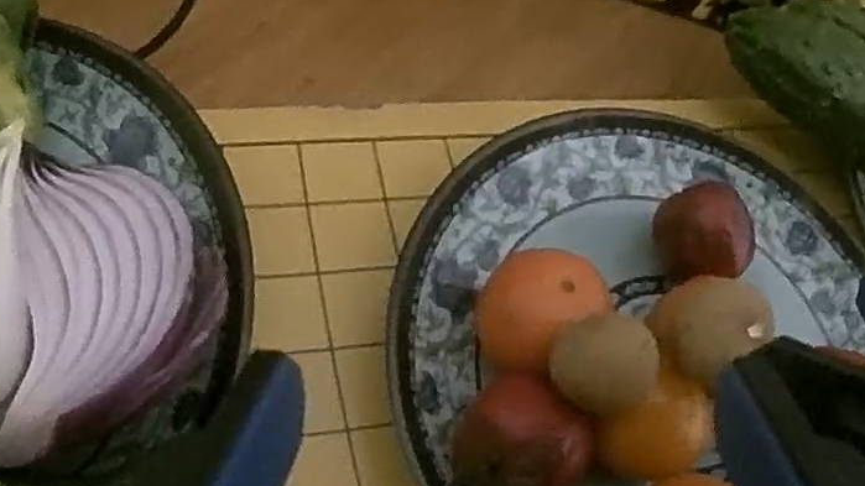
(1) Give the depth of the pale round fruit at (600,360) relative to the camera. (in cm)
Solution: About 15.7 centimetres.
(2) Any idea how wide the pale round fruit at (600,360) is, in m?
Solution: About 0.024 metres.
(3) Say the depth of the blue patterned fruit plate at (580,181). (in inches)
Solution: About 9.3 inches.
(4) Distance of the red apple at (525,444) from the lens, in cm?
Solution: About 15.5 centimetres.
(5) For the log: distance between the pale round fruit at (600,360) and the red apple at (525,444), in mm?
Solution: About 24 millimetres.
